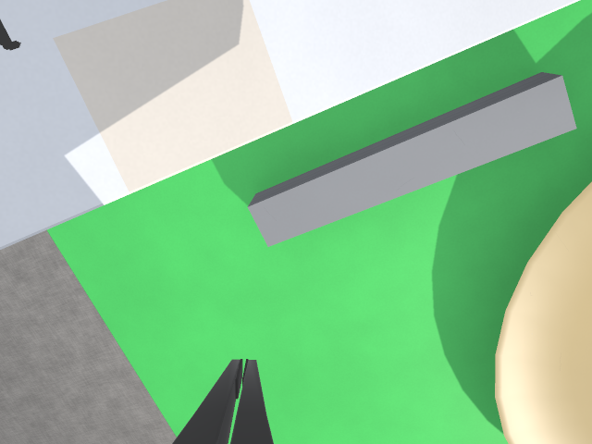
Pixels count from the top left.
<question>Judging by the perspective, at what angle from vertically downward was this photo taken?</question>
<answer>23°</answer>
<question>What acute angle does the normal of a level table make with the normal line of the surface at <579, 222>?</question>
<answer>21°</answer>
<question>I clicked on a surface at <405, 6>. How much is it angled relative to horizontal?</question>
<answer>30°</answer>
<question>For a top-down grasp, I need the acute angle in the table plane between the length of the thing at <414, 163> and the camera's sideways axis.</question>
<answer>25°</answer>
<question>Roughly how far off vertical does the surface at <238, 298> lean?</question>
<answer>90°</answer>
